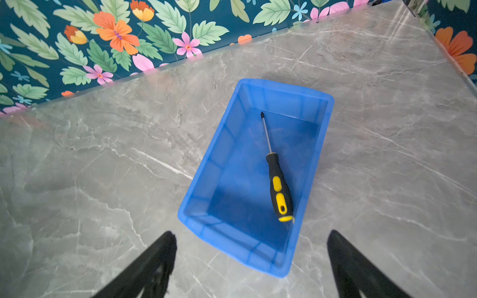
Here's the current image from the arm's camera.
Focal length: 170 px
* **the blue bin width (real):** 13.1 cm
* **length of the blue bin:** 20.5 cm
* **less depth (the blue bin vs the screwdriver):** The screwdriver
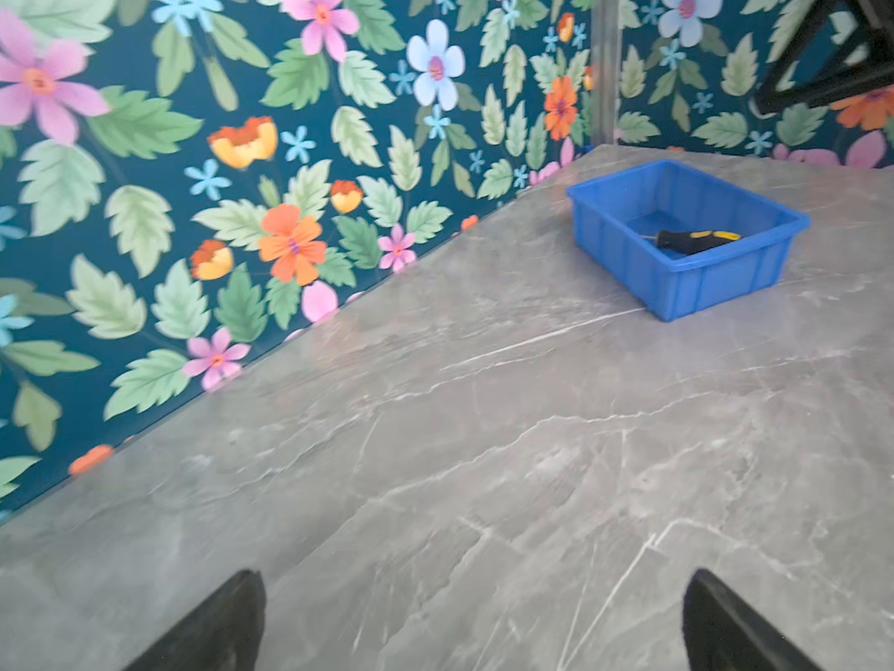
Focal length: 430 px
* **less depth (the blue bin vs the screwdriver):** The screwdriver
